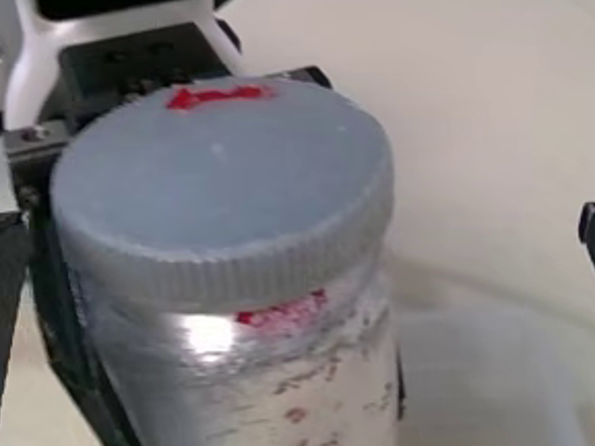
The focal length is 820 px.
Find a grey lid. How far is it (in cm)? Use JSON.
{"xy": [199, 203], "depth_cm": 10.9}
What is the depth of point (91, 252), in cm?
10.6
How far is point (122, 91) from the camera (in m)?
0.185
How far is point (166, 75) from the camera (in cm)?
18.5
